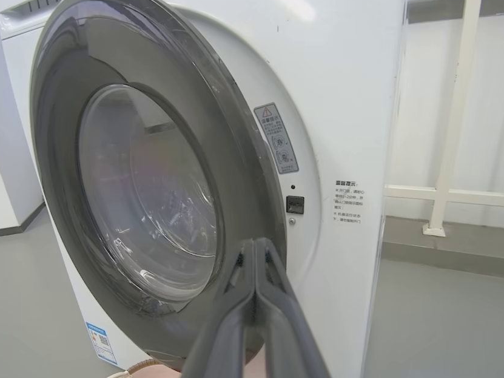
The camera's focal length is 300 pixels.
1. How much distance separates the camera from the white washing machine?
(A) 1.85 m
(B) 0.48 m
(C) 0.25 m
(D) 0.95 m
(C) 0.25 m
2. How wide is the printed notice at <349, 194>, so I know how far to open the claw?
0.03 m.
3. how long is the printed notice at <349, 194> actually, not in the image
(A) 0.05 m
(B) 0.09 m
(A) 0.05 m
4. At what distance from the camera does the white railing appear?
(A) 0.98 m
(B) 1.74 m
(A) 0.98 m
